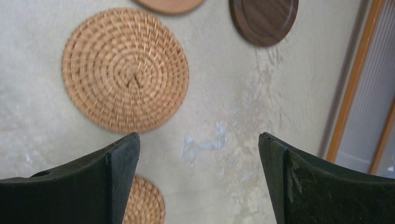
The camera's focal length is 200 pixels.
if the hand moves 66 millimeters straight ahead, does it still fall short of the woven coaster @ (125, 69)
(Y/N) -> N.
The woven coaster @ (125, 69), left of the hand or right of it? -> Left.
